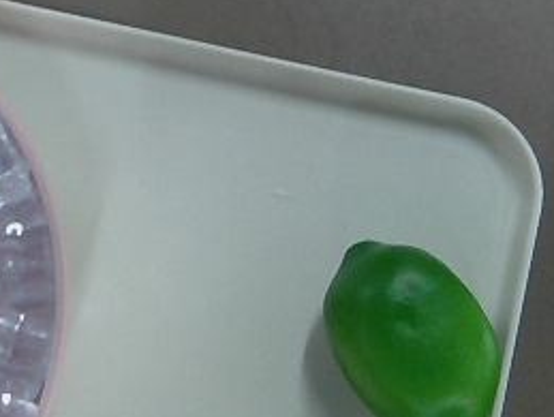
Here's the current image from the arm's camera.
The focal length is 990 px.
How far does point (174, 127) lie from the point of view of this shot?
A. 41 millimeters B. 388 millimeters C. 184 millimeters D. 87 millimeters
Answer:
B
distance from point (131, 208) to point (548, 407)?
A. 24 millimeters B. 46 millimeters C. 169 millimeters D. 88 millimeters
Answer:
C
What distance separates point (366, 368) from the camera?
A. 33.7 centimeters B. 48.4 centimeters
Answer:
A
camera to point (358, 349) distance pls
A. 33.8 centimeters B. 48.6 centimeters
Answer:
A
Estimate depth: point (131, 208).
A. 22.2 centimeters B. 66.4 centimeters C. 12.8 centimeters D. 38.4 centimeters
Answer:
D
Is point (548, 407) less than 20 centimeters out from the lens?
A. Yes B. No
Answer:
B
